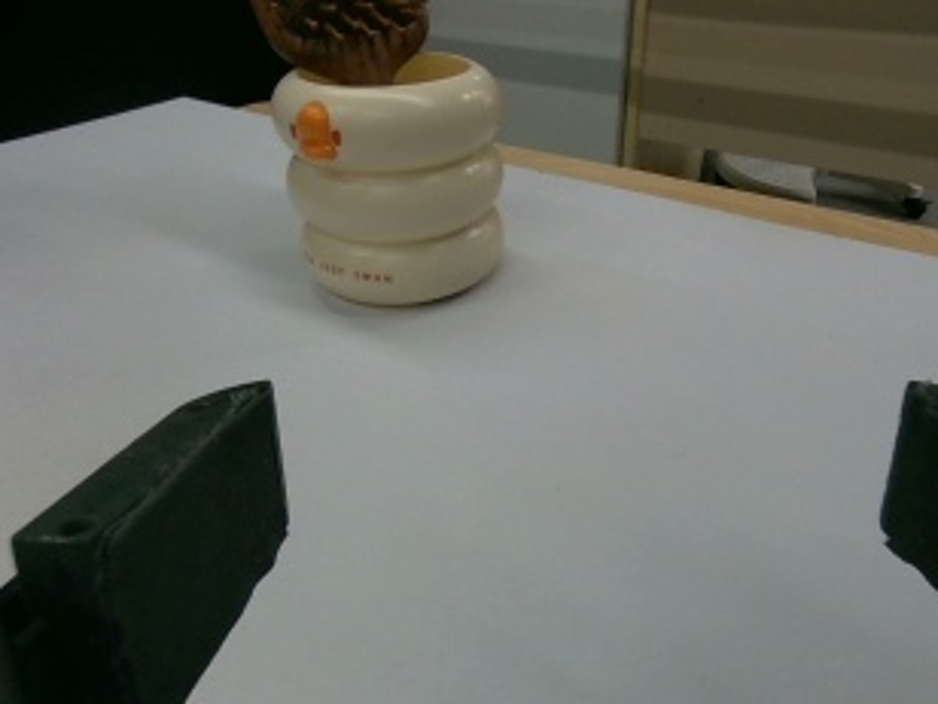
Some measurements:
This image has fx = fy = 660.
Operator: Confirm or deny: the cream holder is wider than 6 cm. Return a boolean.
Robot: True
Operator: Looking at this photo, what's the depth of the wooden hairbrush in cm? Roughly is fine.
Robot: 28
